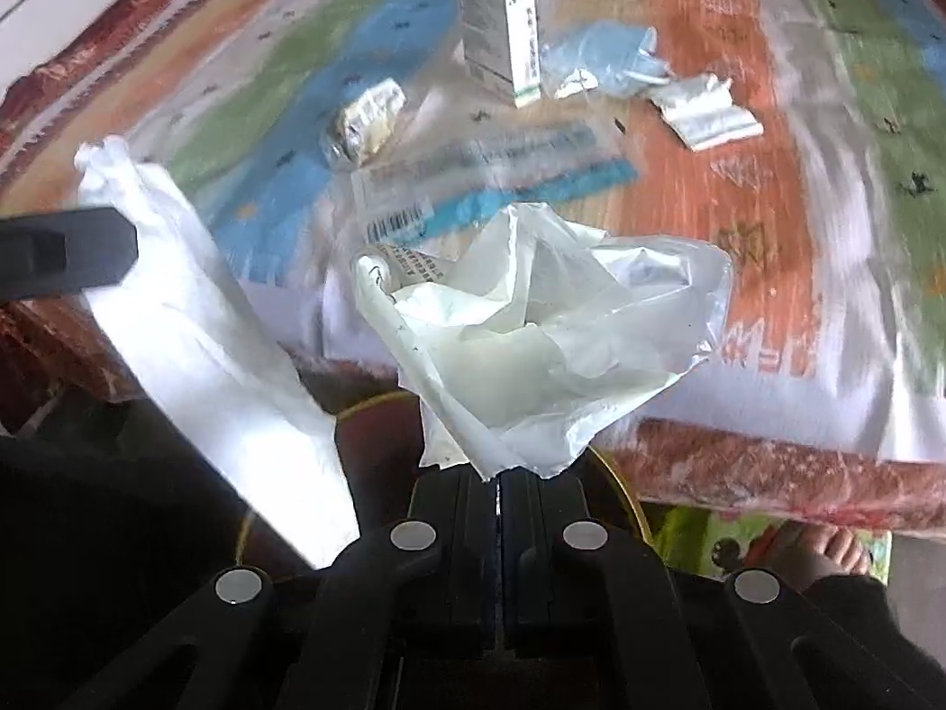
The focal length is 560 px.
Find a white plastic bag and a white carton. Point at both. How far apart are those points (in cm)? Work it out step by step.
White plastic bag: pixel (554, 328), depth ≈ 11.9 cm
White carton: pixel (495, 3), depth ≈ 35.6 cm
Gap in the image plane ≈ 21.5 cm
Depth gap = 35.6 − 11.9 = 23.7 cm
Distance = √(gap in the image plane² + depth gap²) = √(21.5² + 23.7²) = 32.0 cm
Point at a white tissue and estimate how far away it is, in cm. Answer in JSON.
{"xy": [179, 320], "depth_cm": 12.2}
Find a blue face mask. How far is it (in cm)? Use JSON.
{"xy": [604, 55], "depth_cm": 41.9}
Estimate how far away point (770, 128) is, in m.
0.371
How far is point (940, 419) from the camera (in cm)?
24.2
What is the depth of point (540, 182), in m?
0.348
